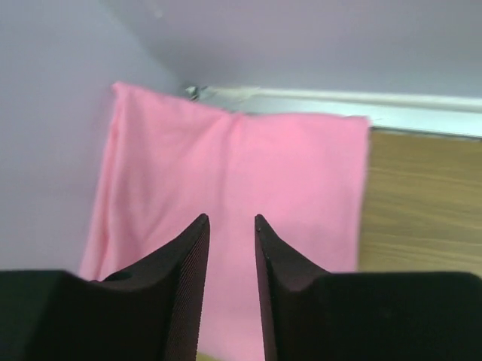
> depth from camera for the pink cloth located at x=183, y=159
(in cm) Reply in plain English.
I'd estimate 27 cm.
> I'm aiming for the pink cloth: left or right from here? Reply in plain English.
Left, judging by the image.
